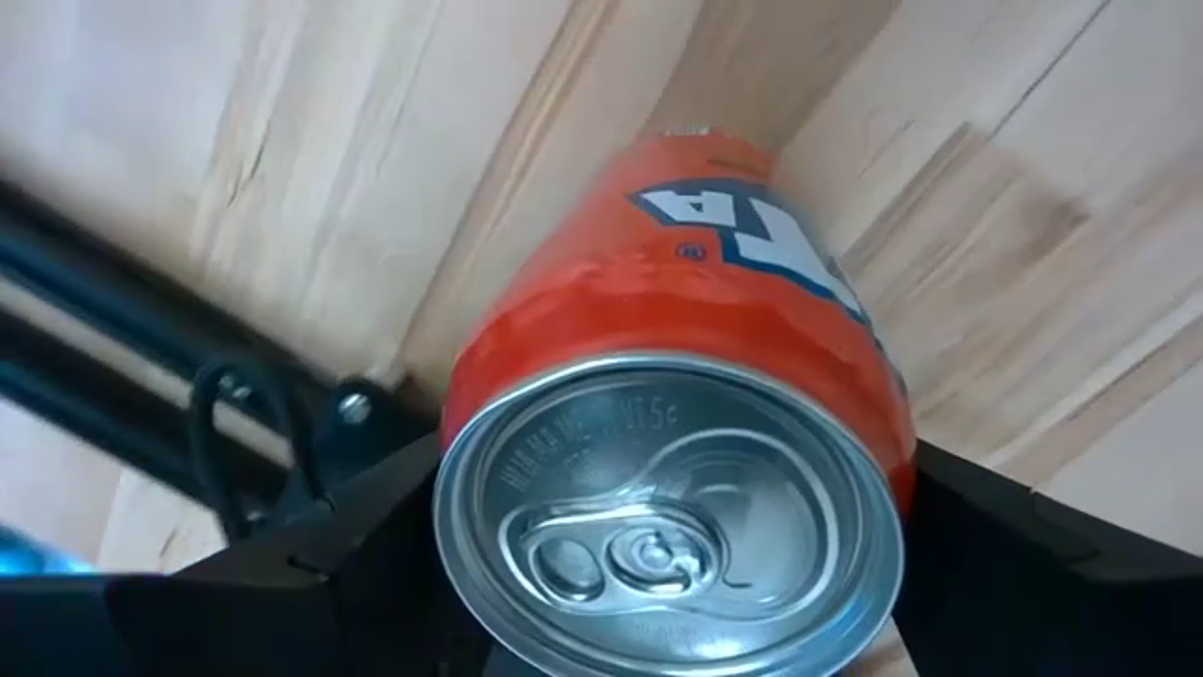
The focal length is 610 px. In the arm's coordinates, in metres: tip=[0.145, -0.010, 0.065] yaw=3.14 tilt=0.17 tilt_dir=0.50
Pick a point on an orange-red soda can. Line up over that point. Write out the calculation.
Orange-red soda can: at (679, 469)
Spot straight below the gripper: (661, 450)
Error right in the image ≈ 0.003 m
Error up in the image ≈ 0.020 m (measured parallel to the ground, though from here the point appears below the landing spot)
Image right, in the arm's axes = (cos(yaw), sin(yaw)) = (cos(3.14), sin(3.14)) = (-1.000, 0.002)
Image up, in the arm's axes = (-sin(yaw), cos(yaw)) = (-0.002, -1.000)
Move = error right × image right + error up × image up = 0.003 × (-1.000, 0.002) + 0.020 × (-0.002, -1.000) = (-0.003, -0.020) m
New position = tip + move = (0.145, -0.010) + (-0.003, -0.020) = (0.142, -0.030) m
Distance to move = √((-0.003)² + (-0.020)²) = 0.02022 m
Lined up already (within 0.02 m)? 0.02022 ≥ 0.02, so no
